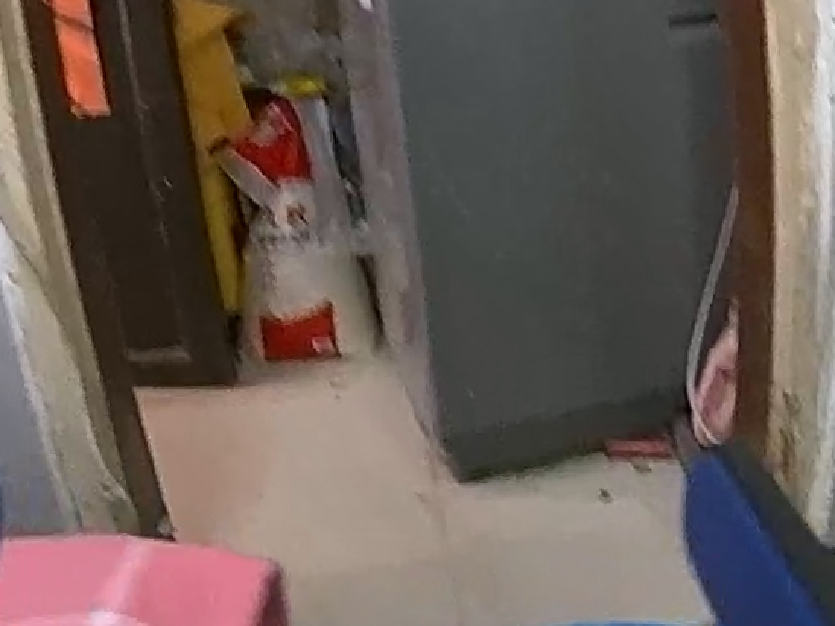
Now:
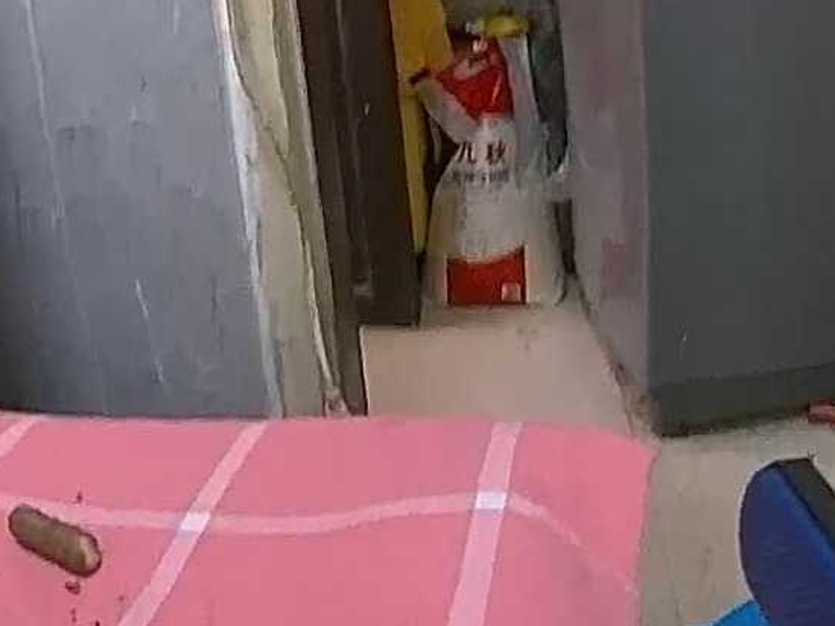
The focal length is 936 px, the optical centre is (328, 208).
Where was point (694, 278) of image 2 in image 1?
[474, 334]
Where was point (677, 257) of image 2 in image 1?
[455, 315]
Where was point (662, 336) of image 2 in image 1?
[446, 391]
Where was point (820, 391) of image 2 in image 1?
[614, 427]
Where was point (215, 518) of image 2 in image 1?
out of view
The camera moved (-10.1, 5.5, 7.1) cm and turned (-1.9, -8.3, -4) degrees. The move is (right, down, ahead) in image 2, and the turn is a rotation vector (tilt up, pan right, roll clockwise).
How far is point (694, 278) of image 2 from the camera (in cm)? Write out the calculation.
In image 1: (474, 334)
Lens distortion: too large to triangulate
Depth by eye: about 107.1 cm
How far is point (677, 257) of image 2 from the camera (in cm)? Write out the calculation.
In image 1: (455, 315)
Lens distortion: too large to triangulate
Depth by eye: about 106.5 cm
